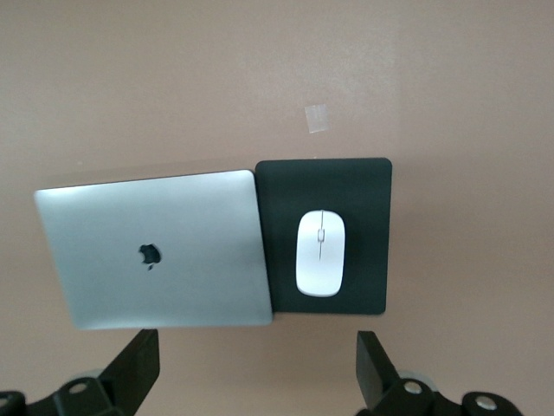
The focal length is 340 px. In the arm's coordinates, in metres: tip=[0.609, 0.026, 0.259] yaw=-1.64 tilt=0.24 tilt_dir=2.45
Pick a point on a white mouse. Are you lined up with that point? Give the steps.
White mouse: pixel (320, 243)
Going straight down, the gripper lands at: (300, 203)
Gap right in the picture ≈ 0.026 m
Gap up in the picture ≈ -0.044 m
Picture right, in the arm's axes = (cos(yaw), sin(yaw)) = (cos(-1.64), sin(-1.64)) = (-0.069, -0.998)
Picture up, in the arm's axes = (-sin(yaw), cos(yaw)) = (0.998, -0.069)
Move = gap right × picture right + gap up × picture up = 0.026 × (-0.069, -0.998) + (-0.044) × (0.998, -0.069) = (-0.046, -0.023) m
Goal = tip + move = (0.609, 0.026) + (-0.046, -0.023) = (0.563, 0.003) m
Distance to move = √((-0.046)² + (-0.023)²) = 0.051 m
Lined up (within 0.02 m)? 0.051 ≥ 0.02, so no
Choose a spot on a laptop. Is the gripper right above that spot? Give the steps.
Laptop: pixel (164, 251)
Going straight down, the gripper lands at: (300, 203)
Gap right in the picture ≈ -0.176 m
Gap up in the picture ≈ -0.063 m
Picture right, in the arm's axes = (cos(yaw), sin(yaw)) = (cos(-1.64), sin(-1.64)) = (-0.069, -0.998)
Picture up, in the arm's axes = (-sin(yaw), cos(yaw)) = (0.998, -0.069)
Move = gap right × picture right + gap up × picture up = -0.176 × (-0.069, -0.998) + (-0.063) × (0.998, -0.069) = (-0.051, 0.180) m
Goal = tip + move = (0.609, 0.026) + (-0.051, 0.180) = (0.558, 0.206) m
Distance to move = √((-0.051)² + 0.180²) = 0.187 m
Lined up (within 0.02 m)? 0.187 ≥ 0.02, so no
